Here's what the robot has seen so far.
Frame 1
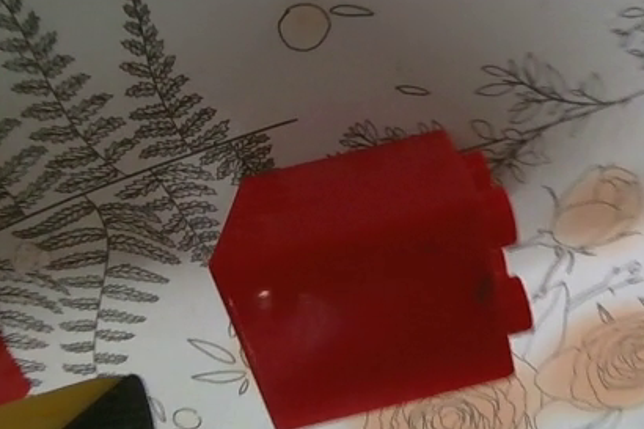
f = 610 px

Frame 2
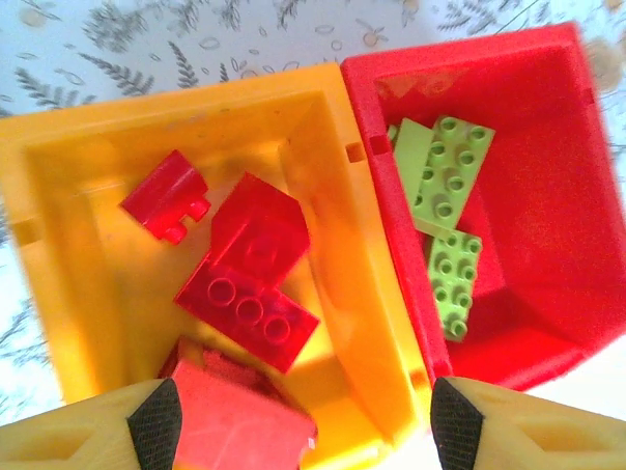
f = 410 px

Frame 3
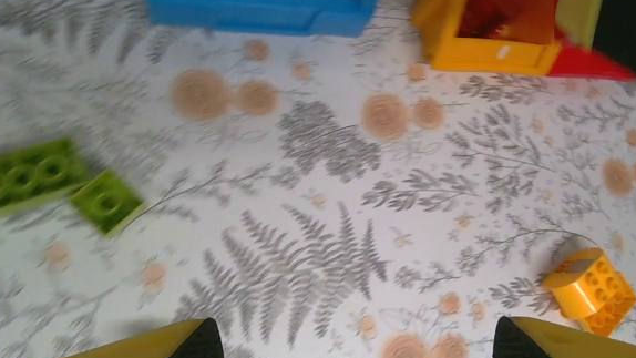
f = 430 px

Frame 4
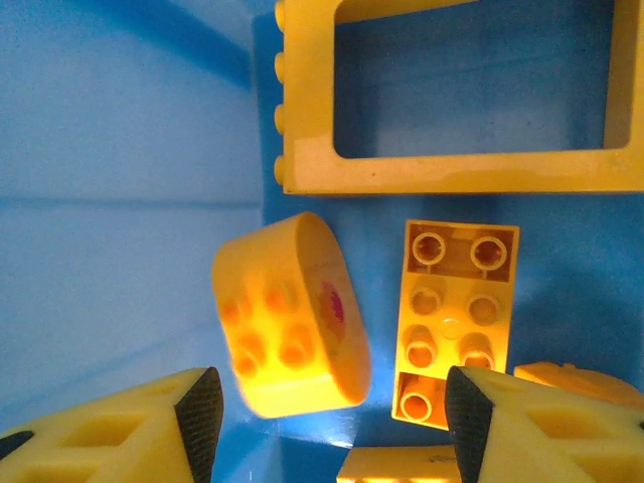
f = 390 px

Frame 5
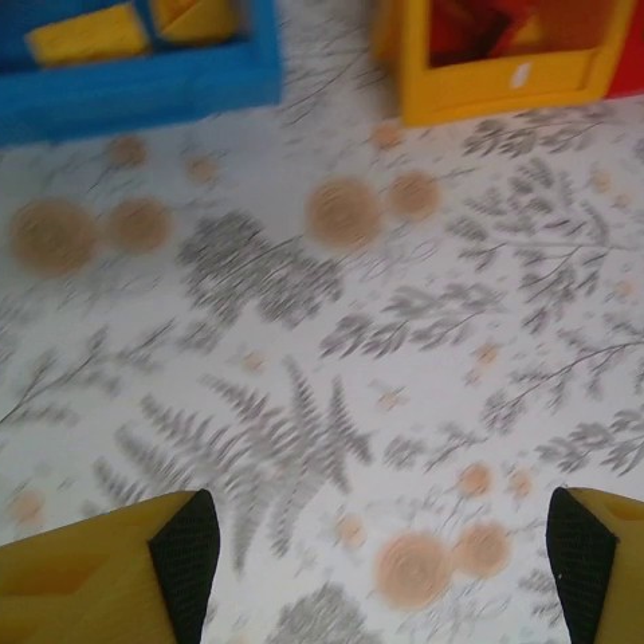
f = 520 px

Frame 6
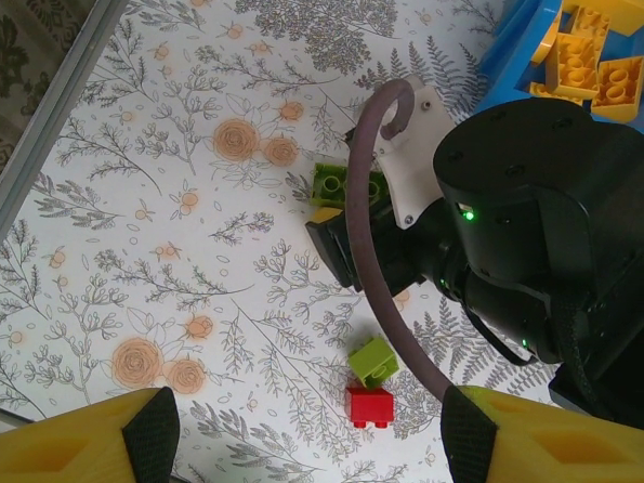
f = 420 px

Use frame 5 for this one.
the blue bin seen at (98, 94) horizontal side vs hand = left
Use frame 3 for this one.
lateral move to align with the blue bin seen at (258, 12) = left 6.4 centimeters
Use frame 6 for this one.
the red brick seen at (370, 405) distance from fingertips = 23.2 centimeters
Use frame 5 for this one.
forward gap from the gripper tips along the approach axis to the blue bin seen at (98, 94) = 16.6 centimeters
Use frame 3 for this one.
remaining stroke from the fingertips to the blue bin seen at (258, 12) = 24.0 centimeters
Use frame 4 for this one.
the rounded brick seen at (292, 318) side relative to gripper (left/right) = left
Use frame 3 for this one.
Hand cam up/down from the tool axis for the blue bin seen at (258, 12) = up
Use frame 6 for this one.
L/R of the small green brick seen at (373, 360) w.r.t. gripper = right
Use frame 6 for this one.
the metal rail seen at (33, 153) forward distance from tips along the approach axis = 29.6 centimeters
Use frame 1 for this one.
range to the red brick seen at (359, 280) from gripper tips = 2.3 centimeters
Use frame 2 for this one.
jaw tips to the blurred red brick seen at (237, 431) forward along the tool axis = 3.2 centimeters
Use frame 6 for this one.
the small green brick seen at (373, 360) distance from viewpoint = 31.0 centimeters
